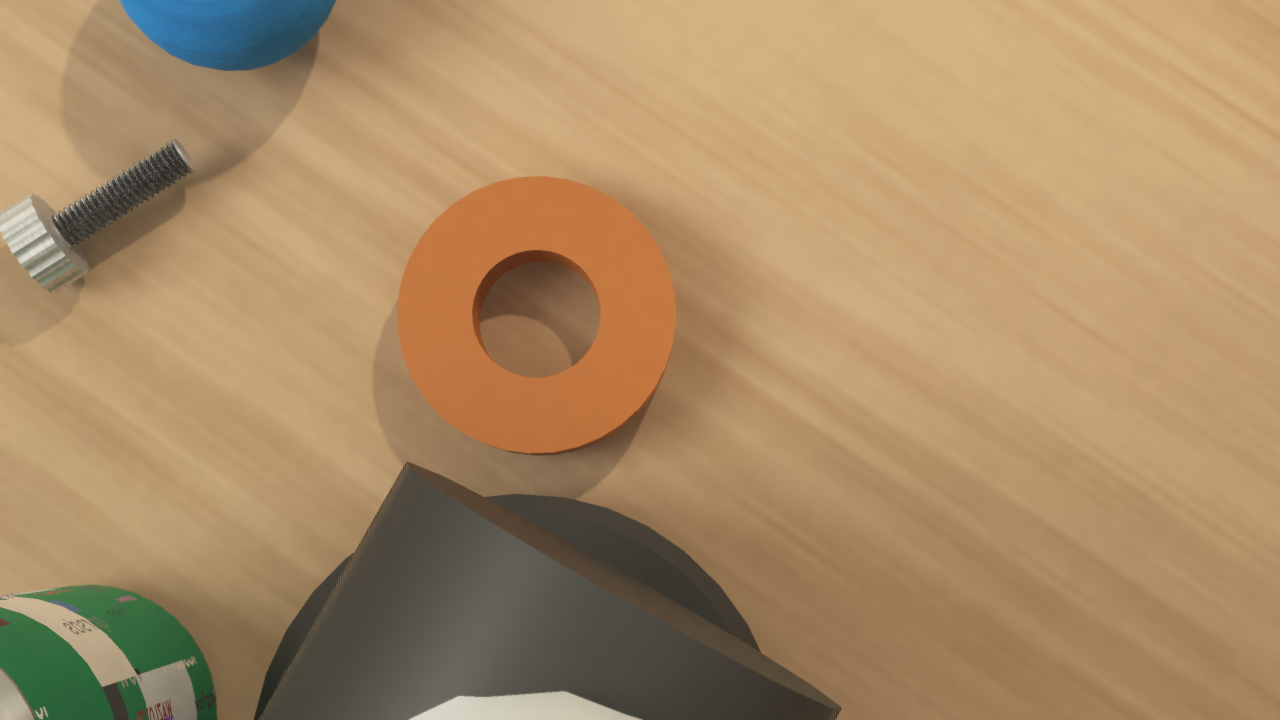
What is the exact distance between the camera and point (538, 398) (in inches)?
15.45

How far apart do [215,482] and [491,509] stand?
0.430 feet

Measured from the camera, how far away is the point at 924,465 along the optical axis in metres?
0.410

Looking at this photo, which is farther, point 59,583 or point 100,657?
point 59,583

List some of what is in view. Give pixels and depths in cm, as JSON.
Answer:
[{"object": "bolt", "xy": [64, 231], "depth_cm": 40.0}]

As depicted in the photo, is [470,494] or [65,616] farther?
[65,616]

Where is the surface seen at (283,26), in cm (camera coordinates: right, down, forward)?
(-8.6, -8.0, 38.2)

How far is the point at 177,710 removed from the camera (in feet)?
1.204

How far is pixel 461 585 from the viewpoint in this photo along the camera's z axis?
26.6 centimetres

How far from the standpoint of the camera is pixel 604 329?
0.394 m

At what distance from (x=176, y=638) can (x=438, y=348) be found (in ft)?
0.313

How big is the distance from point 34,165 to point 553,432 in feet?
0.513

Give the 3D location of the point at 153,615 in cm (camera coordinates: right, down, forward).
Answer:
(-11.9, 6.3, 38.9)

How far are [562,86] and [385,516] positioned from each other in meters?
0.168

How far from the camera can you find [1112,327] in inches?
16.26

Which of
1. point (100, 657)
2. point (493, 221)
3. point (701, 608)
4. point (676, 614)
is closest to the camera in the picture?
point (676, 614)

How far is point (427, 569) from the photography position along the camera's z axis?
10.61 inches

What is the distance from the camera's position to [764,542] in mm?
408
